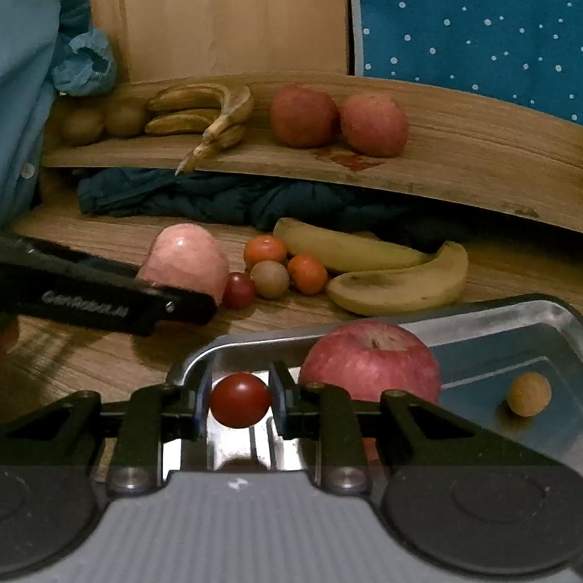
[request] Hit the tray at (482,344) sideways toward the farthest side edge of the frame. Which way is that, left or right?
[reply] left
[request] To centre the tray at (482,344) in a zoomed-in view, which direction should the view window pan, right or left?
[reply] right
